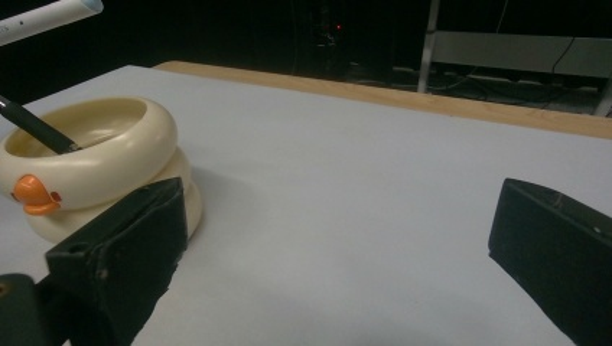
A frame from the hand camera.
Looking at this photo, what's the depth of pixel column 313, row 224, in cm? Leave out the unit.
24.6
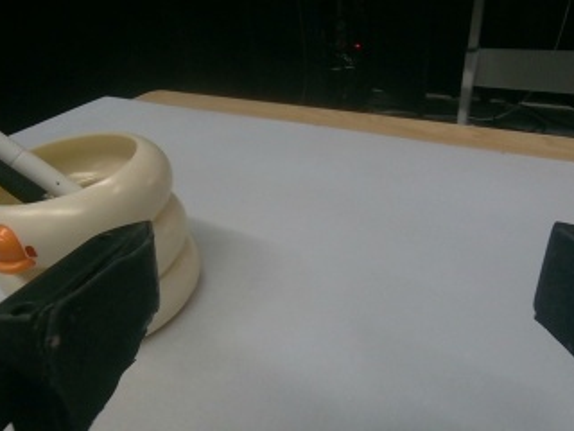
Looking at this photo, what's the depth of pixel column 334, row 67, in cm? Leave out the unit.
178.5
